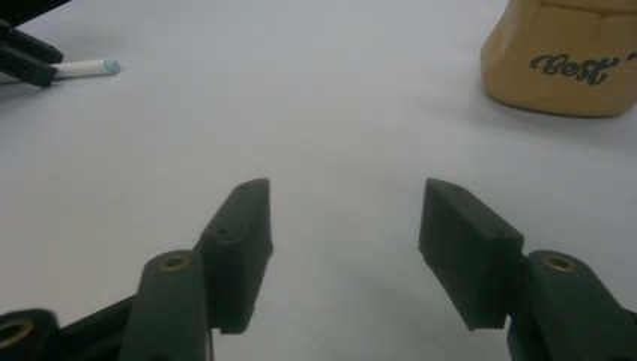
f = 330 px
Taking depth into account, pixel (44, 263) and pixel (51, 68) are 22.1 cm apart.
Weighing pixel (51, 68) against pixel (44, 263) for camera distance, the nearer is pixel (44, 263).
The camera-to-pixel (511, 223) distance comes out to 14.7 cm.
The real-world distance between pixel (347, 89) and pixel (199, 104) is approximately 11.4 cm.
